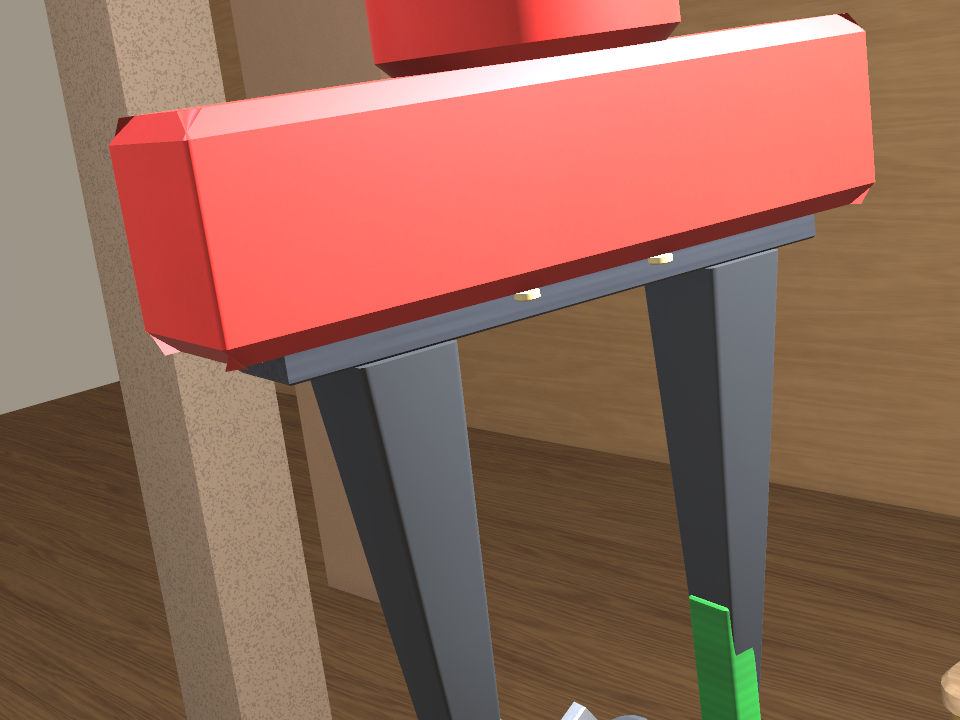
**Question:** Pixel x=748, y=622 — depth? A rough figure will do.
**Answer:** 0.3 m

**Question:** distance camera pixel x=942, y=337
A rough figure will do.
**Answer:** 2.7 m

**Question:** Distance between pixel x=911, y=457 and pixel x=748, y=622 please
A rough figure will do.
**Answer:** 2.7 m

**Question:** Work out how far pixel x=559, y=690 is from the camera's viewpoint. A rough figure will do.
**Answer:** 2.3 m

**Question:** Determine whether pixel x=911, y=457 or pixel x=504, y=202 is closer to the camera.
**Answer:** pixel x=504, y=202

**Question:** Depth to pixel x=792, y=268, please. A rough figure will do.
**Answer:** 2.9 m

